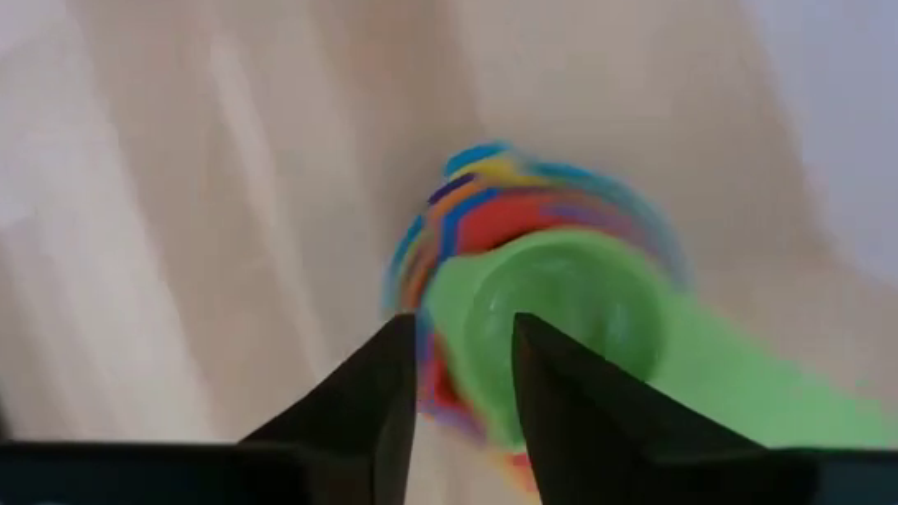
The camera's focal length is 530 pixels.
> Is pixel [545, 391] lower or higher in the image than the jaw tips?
Pixel [545, 391] is lower in the image.
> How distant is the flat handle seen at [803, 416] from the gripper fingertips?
16.2 centimeters, roughly.
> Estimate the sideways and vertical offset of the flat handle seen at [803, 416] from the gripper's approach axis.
Move the gripper 13.2 centimeters right and 7.0 centimeters down.
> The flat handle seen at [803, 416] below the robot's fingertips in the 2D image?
Yes.
